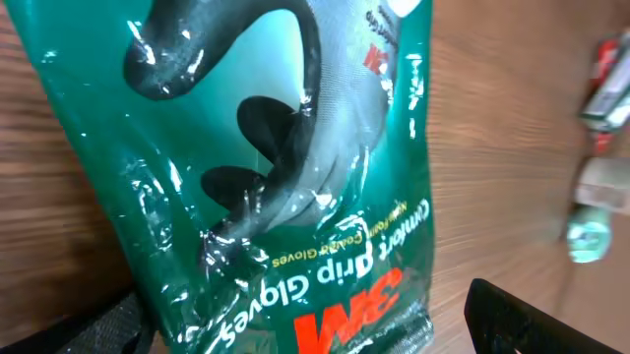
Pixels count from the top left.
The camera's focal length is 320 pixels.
Is the distance from the camera to the surface at (497, 55) smaller than the distance from the camera to the surface at (493, 158)? Return JSON. -> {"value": true}
Is the distance from the camera to the surface at (518, 126) smaller than the distance from the camera to the surface at (203, 245)? Return JSON. -> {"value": false}
Is the distance from the camera to the surface at (147, 163) smaller than the distance from the camera to the surface at (460, 142)? Return JSON. -> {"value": true}
From the camera, how far is the surface at (452, 223) (mm)? Return JSON. -> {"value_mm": 214}
